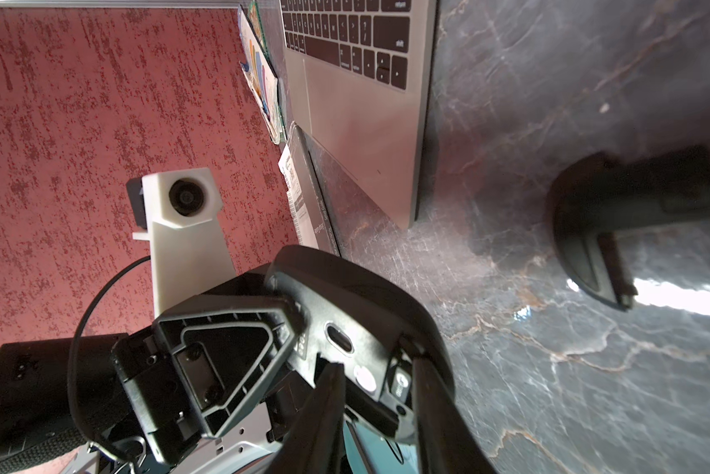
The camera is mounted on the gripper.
Input: How far forward, along the gripper's axis, is the laptop from the tips of the jaws? Measure in centimetres. Leave out the unit.
Output: 17.3
Input: What two moves in the plane at right angles to the fingers would put the TCP in line with the laptop? Measure in centimetres.
Output: left by 1.3, up by 11.4
